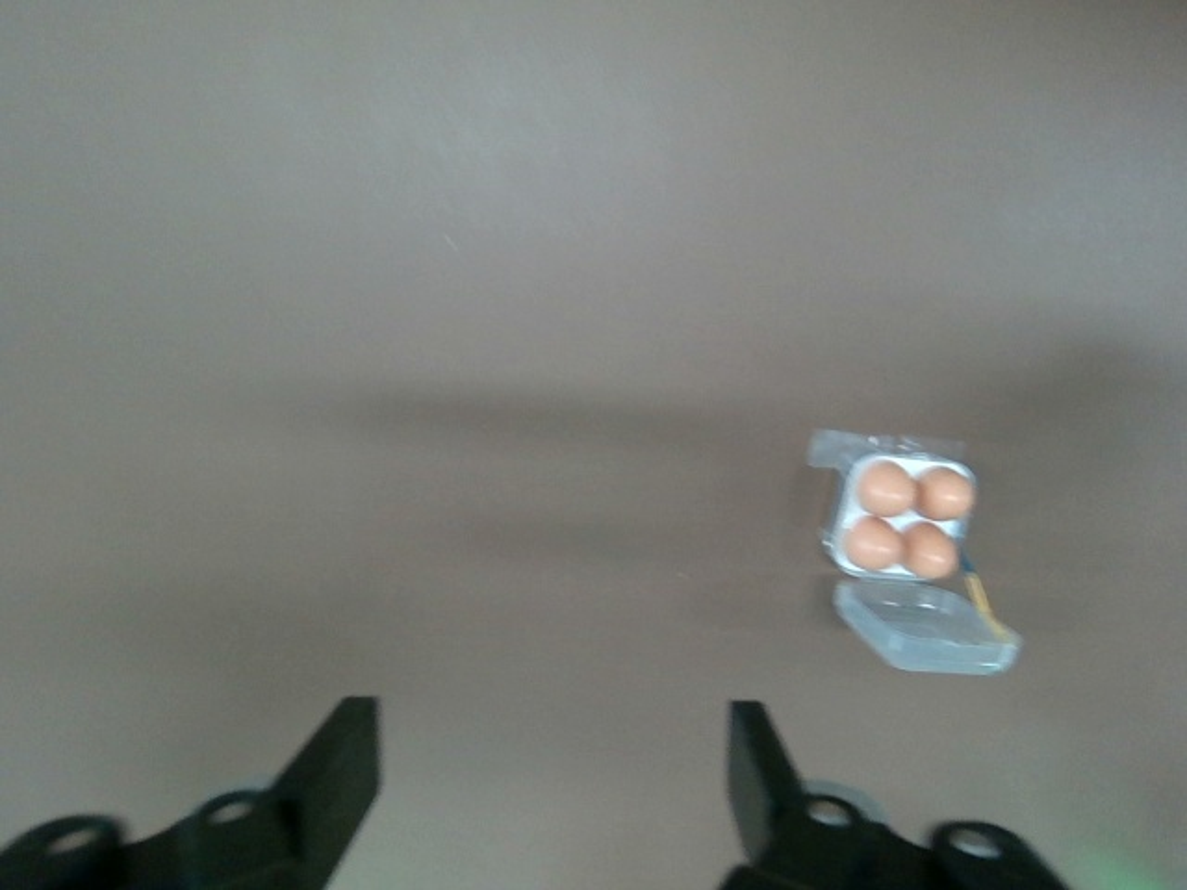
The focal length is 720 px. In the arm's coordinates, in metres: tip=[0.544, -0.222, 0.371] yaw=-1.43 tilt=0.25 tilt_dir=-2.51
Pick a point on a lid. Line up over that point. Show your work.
Lid: pixel (924, 629)
Spot straight below the gripper: (521, 383)
Offset right in the image ≈ 0.275 m
Offset up in the image ≈ -0.170 m
Image right, in the arm's axes = (cos(yaw), sin(yaw)) = (cos(-1.43), sin(-1.43)) = (0.140, -0.990)
Image up, in the arm's axes = (-sin(yaw), cos(yaw)) = (0.990, 0.140)
Move = offset right × image right + offset up × image up = 0.275 × (0.140, -0.990) + (-0.170) × (0.990, 0.140) = (-0.130, -0.296) m
Target = tip + move = (0.544, -0.222) + (-0.130, -0.296) = (0.414, -0.518) m
Length of the move = √((-0.130)² + (-0.296)²) = 0.323 m
Lined up already (within 0.02 m)? 0.323 ≥ 0.02, so no
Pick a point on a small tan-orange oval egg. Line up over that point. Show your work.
Small tan-orange oval egg: pixel (872, 542)
Spot straight below the gripper: (521, 383)
Offset right in the image ≈ 0.256 m
Offset up in the image ≈ -0.123 m
Image right, in the arm's axes = (cos(yaw), sin(yaw)) = (cos(-1.43), sin(-1.43)) = (0.140, -0.990)
Image up, in the arm's axes = (-sin(yaw), cos(yaw)) = (0.990, 0.140)
Move = offset right × image right + offset up × image up = 0.256 × (0.140, -0.990) + (-0.123) × (0.990, 0.140) = (-0.086, -0.271) m
Target = tip + move = (0.544, -0.222) + (-0.086, -0.271) = (0.458, -0.493) m
Length of the move = √((-0.086)² + (-0.271)²) = 0.284 m
Lined up already (within 0.02 m)? 0.284 ≥ 0.02, so no
